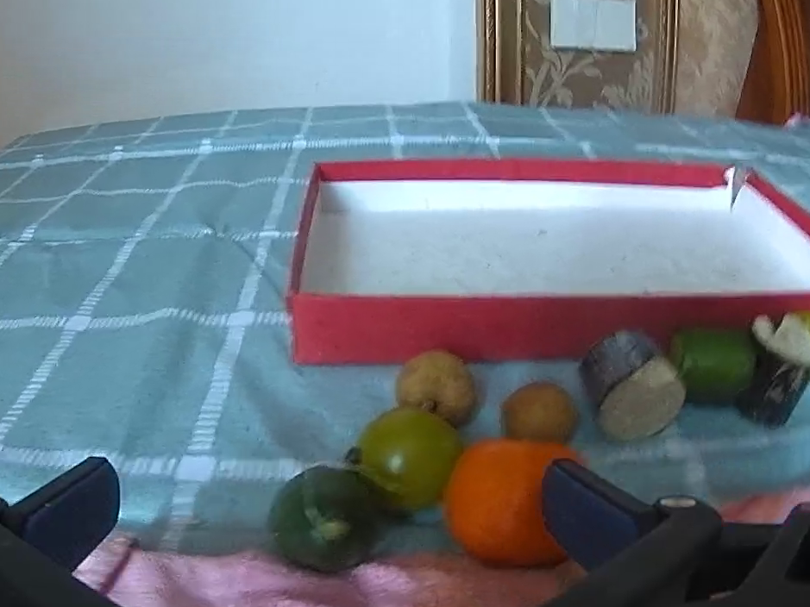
The red box and the dark green egg-shaped fruit near (327,517): which one is nearer to the camera? Answer in a sentence.
The dark green egg-shaped fruit is closer.
Looking at the picture, what's the actual width of the dark green egg-shaped fruit near (327,517), in millimetres? Roughly is fine. Tell me briefly.
Around 30 mm, I'd say.
From this vantage point, how far off is the pink towel near (417,596), in millimetres? Roughly is fine. Tell me briefly.
Maybe 150 mm.
